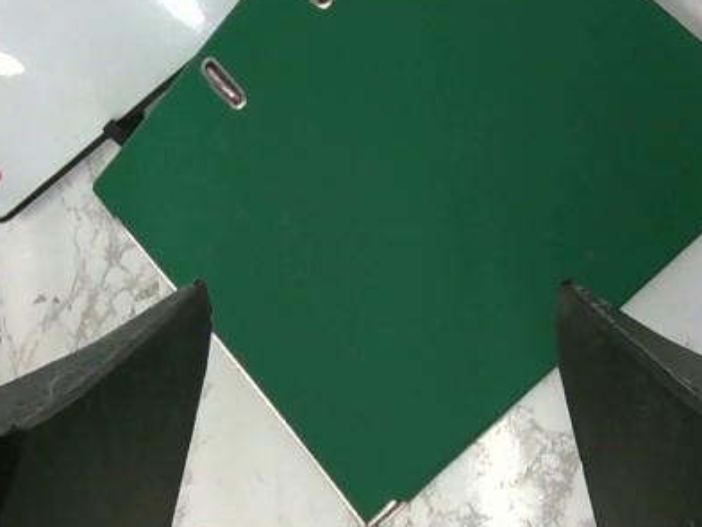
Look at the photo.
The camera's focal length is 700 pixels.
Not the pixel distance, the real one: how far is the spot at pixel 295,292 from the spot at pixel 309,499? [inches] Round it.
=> ~5 in
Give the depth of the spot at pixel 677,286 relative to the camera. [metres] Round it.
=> About 0.34 m.
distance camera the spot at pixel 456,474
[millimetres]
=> I'd estimate 393 mm.
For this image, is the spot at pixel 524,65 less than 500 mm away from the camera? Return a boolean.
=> true
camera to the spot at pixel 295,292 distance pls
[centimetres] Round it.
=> 42 cm or so.
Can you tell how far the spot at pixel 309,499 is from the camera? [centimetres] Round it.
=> Estimated at 44 cm.
